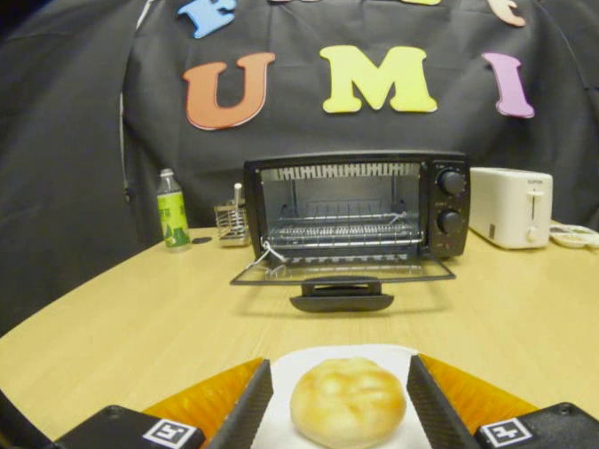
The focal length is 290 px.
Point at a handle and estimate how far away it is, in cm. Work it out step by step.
Pixel: (342, 295)
Edges: (301, 294), (387, 294)
Size in pixels = 387 - 301 = 86 px
Actual size: about 9.3 cm
Distance = focal length * actual size / size in pixels = 290 * 9.3 / 86 = 31.4 cm
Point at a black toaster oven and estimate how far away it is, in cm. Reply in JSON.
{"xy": [357, 206], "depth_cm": 64.1}
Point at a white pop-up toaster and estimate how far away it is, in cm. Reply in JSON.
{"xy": [510, 207], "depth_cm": 45.2}
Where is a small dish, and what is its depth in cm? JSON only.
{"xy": [579, 236], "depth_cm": 48.5}
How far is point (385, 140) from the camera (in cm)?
75.6
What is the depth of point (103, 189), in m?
0.662
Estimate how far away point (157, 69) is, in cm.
65.0
